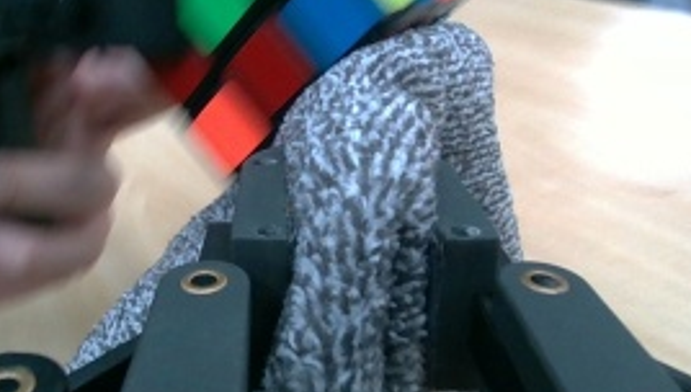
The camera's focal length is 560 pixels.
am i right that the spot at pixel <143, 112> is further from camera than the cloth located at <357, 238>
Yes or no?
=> Yes.
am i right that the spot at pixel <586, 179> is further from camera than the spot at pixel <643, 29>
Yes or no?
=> No.
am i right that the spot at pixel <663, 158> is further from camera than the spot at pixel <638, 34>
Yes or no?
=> No.
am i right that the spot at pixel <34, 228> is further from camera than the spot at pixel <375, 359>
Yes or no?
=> Yes.
